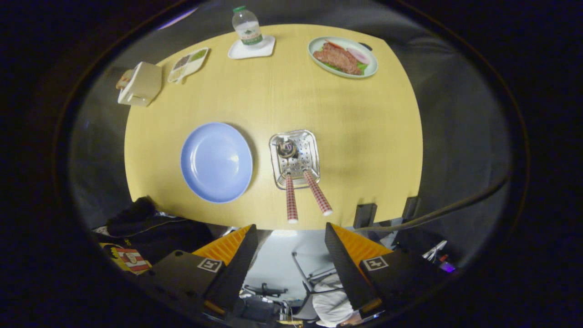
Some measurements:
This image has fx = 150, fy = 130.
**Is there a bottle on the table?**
Yes, a bottle is standing near the far edge of the table.

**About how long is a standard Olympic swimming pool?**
A standard Olympic swimming pool is 50 metres long.

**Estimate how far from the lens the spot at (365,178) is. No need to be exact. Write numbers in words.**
three hundred forty-two millimetres

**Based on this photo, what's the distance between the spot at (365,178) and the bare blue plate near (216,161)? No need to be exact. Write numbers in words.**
three hundred seventy millimetres

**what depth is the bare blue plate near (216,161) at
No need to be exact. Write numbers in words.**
three hundred thirty-two millimetres

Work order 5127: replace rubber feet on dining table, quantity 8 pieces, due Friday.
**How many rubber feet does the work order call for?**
8 pieces

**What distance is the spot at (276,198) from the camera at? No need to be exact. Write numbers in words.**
three hundred fifty-six millimetres

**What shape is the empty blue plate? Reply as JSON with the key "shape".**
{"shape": "round"}

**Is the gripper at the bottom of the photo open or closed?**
The gripper is open, with a wide gap between its two jaws.

